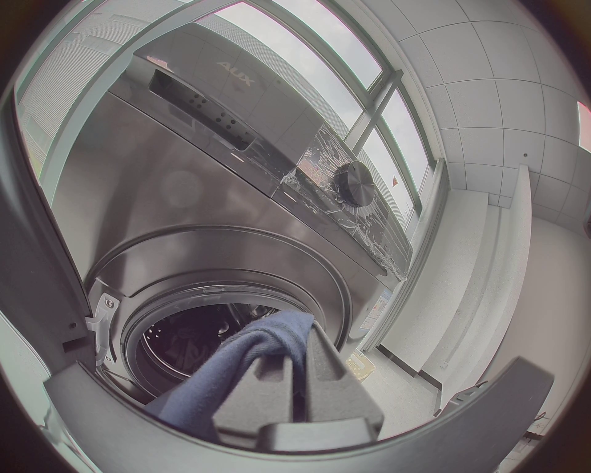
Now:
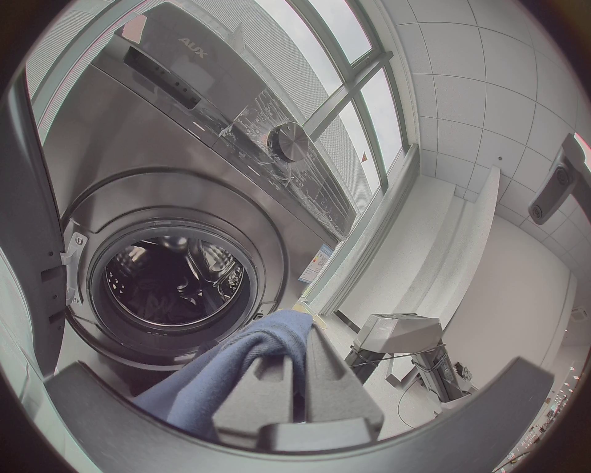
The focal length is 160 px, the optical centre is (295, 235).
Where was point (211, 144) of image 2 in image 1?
[271, 193]
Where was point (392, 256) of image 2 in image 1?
[435, 281]
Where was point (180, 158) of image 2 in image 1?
[234, 211]
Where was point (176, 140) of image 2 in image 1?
[227, 190]
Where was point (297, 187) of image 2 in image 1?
[364, 234]
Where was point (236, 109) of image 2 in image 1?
[296, 149]
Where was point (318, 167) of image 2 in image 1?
[380, 207]
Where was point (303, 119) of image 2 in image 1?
hidden
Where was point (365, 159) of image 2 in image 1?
[395, 183]
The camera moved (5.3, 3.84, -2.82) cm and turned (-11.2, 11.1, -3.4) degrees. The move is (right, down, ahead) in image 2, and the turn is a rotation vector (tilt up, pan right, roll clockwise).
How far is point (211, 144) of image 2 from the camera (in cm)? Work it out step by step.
Same point in image 1: (271, 193)
Lens distortion: too large to triangulate
Depth by eye ≈ 16.5 cm
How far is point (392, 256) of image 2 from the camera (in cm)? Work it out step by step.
Same point in image 1: (435, 281)
Lens distortion: too large to triangulate
Depth by eye ≈ 216.3 cm
